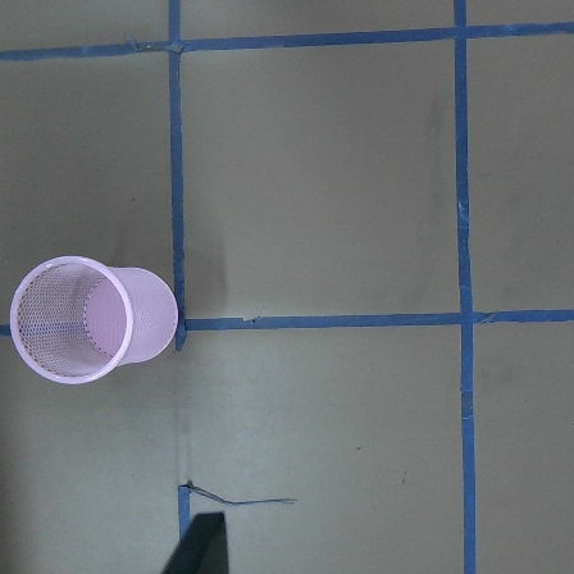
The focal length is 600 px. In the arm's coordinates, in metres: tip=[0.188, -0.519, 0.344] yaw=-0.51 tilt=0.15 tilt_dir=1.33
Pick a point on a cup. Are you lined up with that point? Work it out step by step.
Cup: at (91, 318)
Where the gripper would land: (394, 393)
Gap right in the image ~ -0.259 m
Gap up in the image ~ 0.068 m
Image right, in the arm's axes = (cos(yaw), sin(yaw)) = (cos(-0.51), sin(-0.51)) = (0.873, -0.488)
Image up, in the arm's axes = (-sin(yaw), cos(yaw)) = (0.488, 0.873)
Move = gap right * image right + gap up * image up = -0.259 * (0.873, -0.488) + 0.068 * (0.488, 0.873) = (-0.193, 0.186) m
Goal = tip + move = (0.188, -0.519) + (-0.193, 0.186) = (-0.005, -0.333) m
Distance to move = sqrt((-0.193)**2 + 0.186**2) = 0.268 m
Lined up (within 0.02 m)? 0.268 >= 0.02, so no
